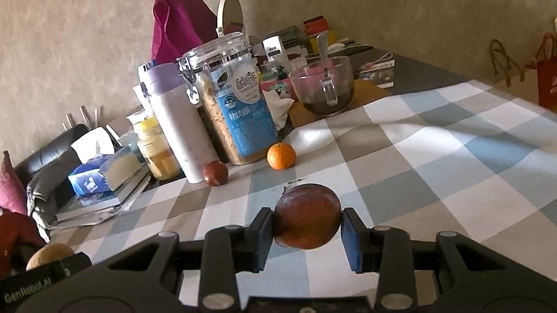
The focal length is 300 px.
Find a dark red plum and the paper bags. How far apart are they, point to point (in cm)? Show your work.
Dark red plum: pixel (307, 221), depth ≈ 13.2 cm
Paper bags: pixel (555, 76), depth ≈ 144.9 cm
Offset across the image ≈ 164.1 cm
Depth offset = 144.9 − 13.2 = 131.7 cm
Total distance = √(offset across the image² + depth offset²) = √(164.1² + 131.7²) = 210.4 cm
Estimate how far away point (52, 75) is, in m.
1.38
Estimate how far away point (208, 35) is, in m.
0.96
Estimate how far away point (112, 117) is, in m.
1.53
